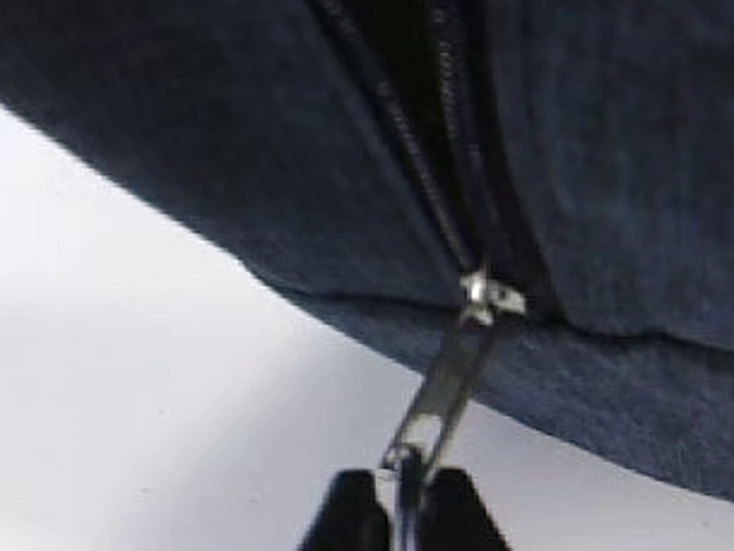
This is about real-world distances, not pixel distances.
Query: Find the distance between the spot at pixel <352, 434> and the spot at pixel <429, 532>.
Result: 5.2 inches
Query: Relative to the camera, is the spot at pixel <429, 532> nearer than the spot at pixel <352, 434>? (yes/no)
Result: Yes
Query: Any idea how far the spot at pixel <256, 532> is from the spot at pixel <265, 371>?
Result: 1.3 inches
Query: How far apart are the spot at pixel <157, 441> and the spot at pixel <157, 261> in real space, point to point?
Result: 1.7 inches
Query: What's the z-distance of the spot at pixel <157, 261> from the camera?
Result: 10.6 inches
